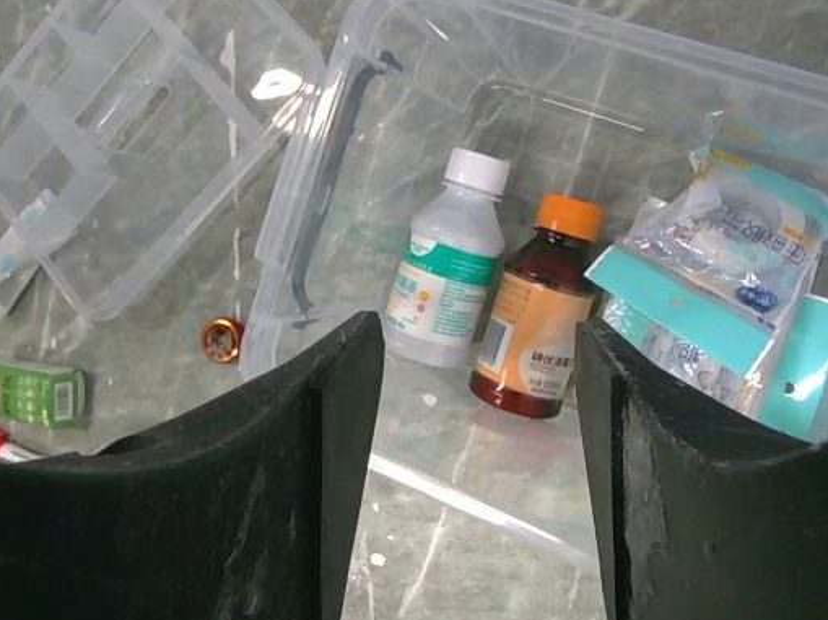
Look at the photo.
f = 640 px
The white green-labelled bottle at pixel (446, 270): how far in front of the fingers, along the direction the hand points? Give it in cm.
9.4 cm.

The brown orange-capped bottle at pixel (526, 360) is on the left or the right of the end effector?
Right.

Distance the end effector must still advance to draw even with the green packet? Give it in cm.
9.0 cm.

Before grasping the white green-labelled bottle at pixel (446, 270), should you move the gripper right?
No.

